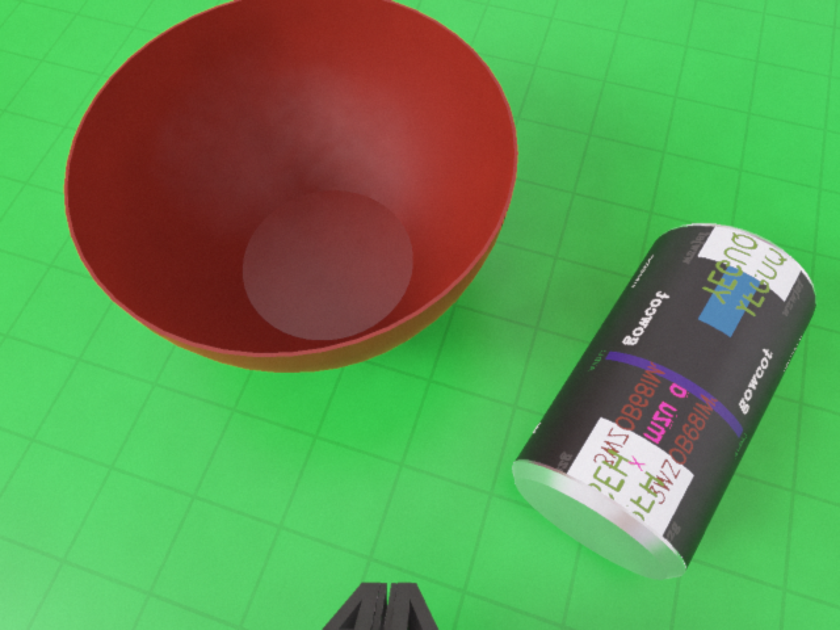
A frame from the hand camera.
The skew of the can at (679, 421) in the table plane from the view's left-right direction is 55 deg.
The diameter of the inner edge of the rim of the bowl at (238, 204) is 0.16 metres.
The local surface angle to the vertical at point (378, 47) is 13 deg.
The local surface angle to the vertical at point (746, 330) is 73 deg.
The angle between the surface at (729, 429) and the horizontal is 38 deg.
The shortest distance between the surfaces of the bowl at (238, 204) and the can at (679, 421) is 0.05 metres.
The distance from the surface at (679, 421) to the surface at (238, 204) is 0.22 metres.
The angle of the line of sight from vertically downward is 24 deg.
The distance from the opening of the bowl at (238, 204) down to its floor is 0.08 metres.
